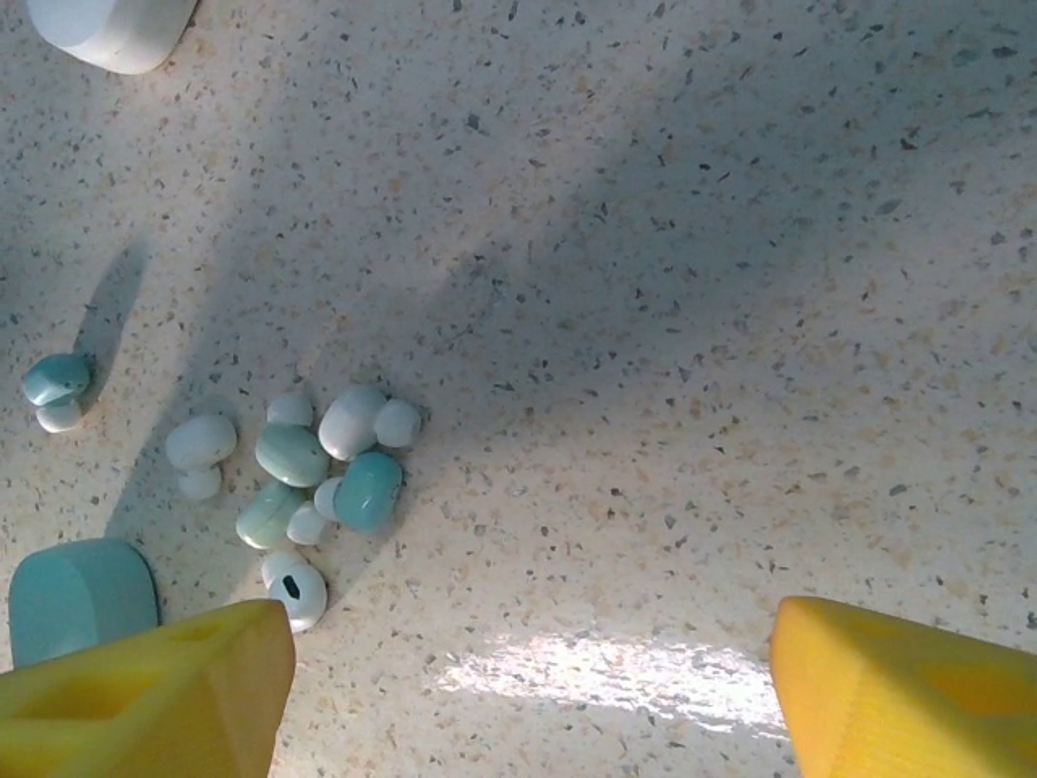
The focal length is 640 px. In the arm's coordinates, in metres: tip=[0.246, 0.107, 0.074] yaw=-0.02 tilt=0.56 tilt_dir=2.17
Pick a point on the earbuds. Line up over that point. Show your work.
Earbuds: at (292, 454)
Where the gripper would land: (621, 535)
Offset right in the picture ≈ -0.087 m
Offset up in the picture ≈ 0.019 m
Picture right, in the arm's axes = (cos(yaw), sin(yaw)) = (cos(-0.02), sin(-0.02)) = (1.000, -0.020)
Picture up, in the arm's axes = (-sin(yaw), cos(yaw)) = (0.020, 1.000)
Move = offset right × picture right + offset up × picture up = -0.087 × (1.000, -0.020) + 0.019 × (0.020, 1.000) = (-0.087, 0.021) m
New position = tip + move = (0.246, 0.107) + (-0.087, 0.021) = (0.159, 0.128) m
Distance to move = √((-0.087)² + 0.021²) = 0.089 m
Lined up to begin with (within 0.02 m)? 0.089 ≥ 0.02, so no
